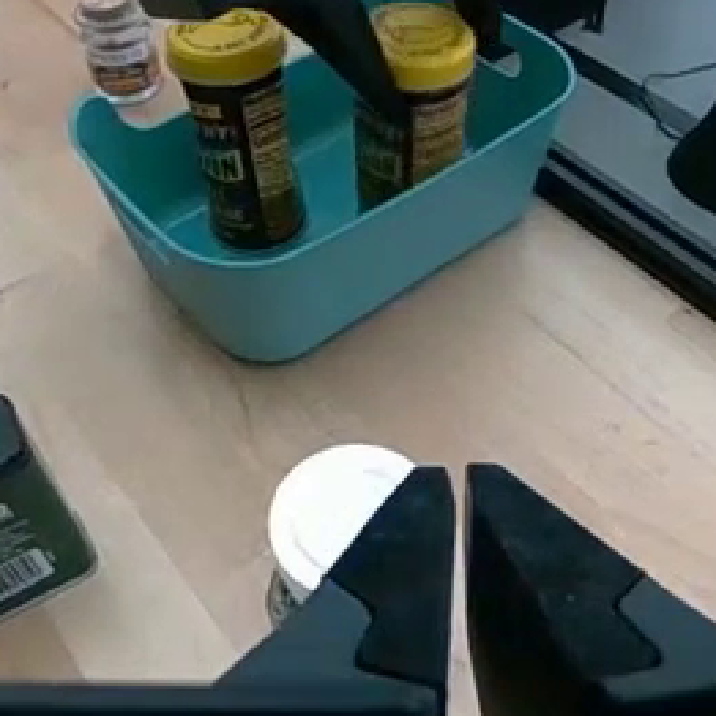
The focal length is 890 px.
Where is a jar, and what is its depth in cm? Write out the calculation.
Pixel: (110, 17)
Edge pixels: (86, 50), (152, 32)
Apparent size = √((152 − 86)² + (50 − 32)²) = 68 px
Physical size ≈ 3.8 cm
Distance from the camera = focal length × physical size / apparent size = 890 × 3.8 / 68 = 49.7 cm
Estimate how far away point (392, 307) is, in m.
0.410
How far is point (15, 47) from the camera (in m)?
0.562
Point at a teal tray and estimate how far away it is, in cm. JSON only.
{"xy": [274, 299], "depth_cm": 34.4}
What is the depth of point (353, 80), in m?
0.350
